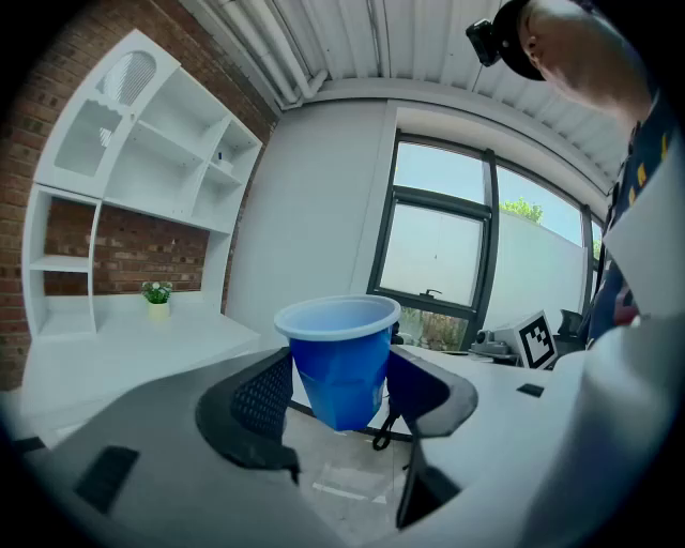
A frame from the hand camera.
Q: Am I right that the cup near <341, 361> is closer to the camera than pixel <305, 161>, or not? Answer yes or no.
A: yes
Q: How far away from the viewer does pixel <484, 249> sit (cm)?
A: 106.5 cm
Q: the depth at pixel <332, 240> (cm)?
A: 105.5 cm
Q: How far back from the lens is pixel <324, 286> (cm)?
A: 105.8 cm
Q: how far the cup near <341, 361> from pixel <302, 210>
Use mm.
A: 1184 mm
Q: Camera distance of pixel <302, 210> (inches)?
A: 43.9 in
